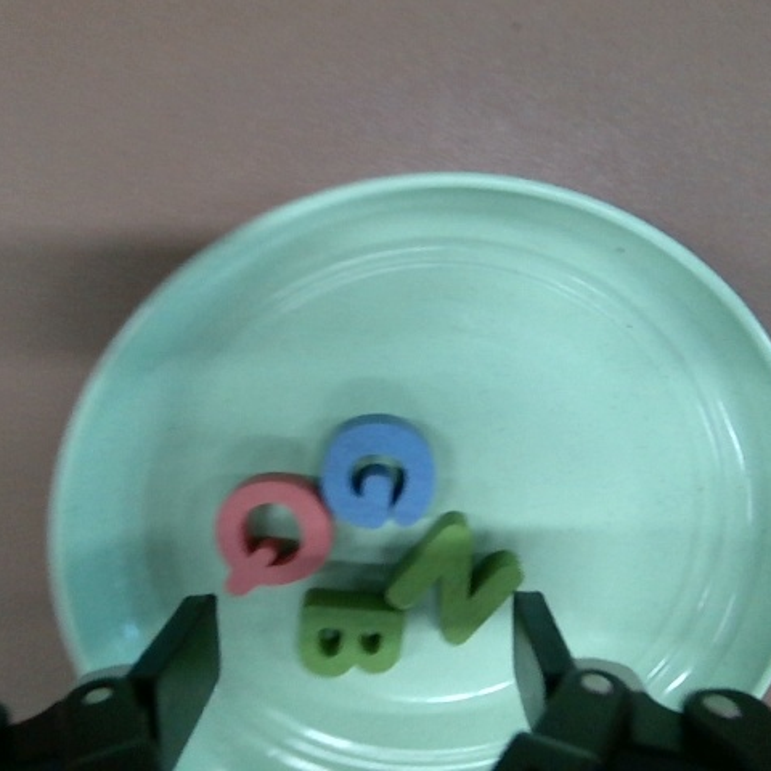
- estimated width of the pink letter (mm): 33
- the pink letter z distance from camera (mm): 175
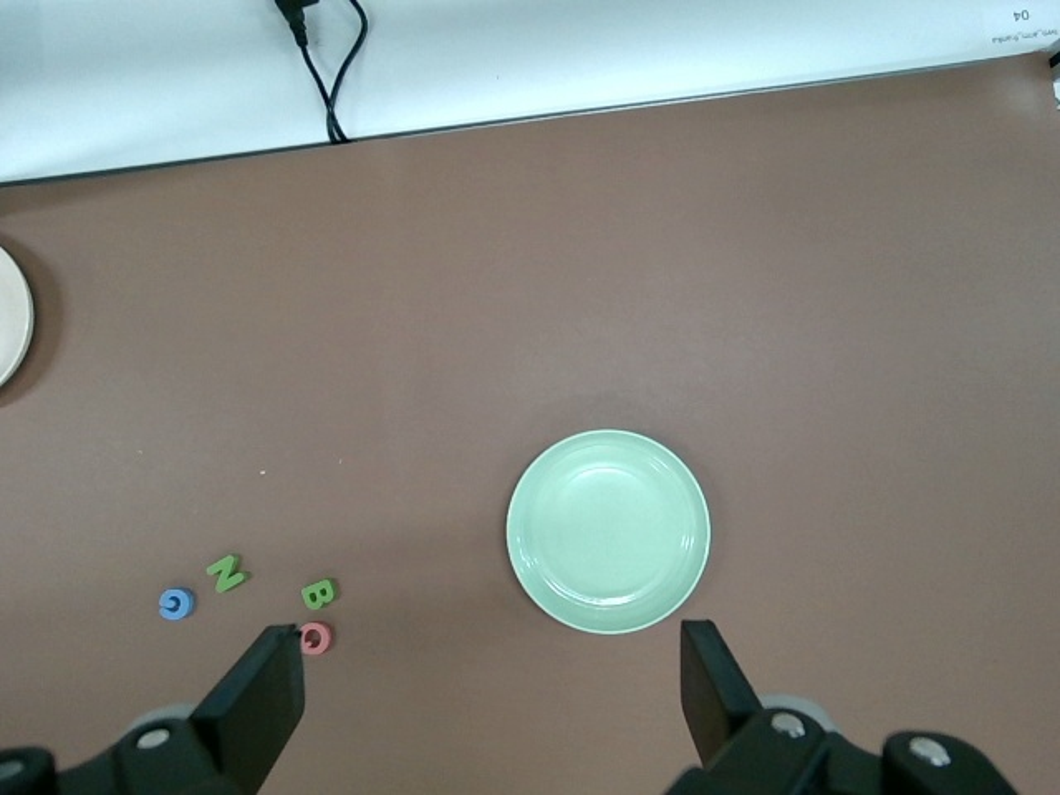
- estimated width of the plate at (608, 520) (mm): 197
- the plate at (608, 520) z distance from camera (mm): 644
